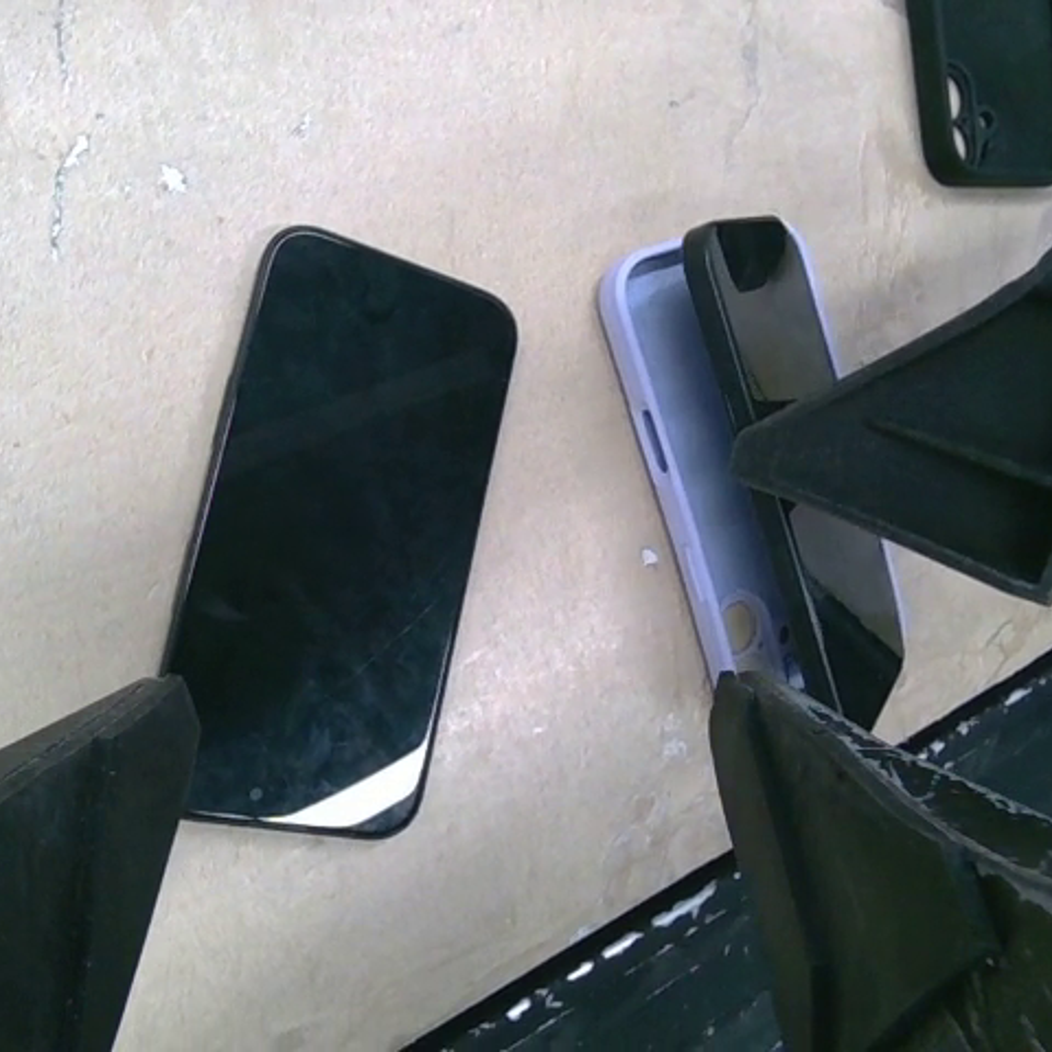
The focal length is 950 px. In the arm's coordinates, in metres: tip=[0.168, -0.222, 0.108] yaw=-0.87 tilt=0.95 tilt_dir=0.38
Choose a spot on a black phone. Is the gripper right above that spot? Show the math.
Black phone: pixel (325, 568)
Spot straight below the gripper: (321, 653)
Offset right in the picture ≈ 0.001 m
Offset up in the picture ≈ 0.020 m
Picture right, in the arm's axes = (cos(yaw), sin(yaw)) = (cos(-0.87), sin(-0.87)) = (0.645, -0.764)
Picture up, in the arm's axes = (-sin(yaw), cos(yaw)) = (0.764, 0.645)
Move = offset right × picture right + offset up × picture up = 0.001 × (0.645, -0.764) + 0.020 × (0.764, 0.645) = (0.016, 0.012) m
Goal = tip + move = (0.168, -0.222) + (0.016, 0.012) = (0.184, -0.210) m
Length of the move = √(0.016² + 0.012²) = 0.02000 m
Lined up (within 0.02 m)? 0.02000 ≥ 0.02, so no
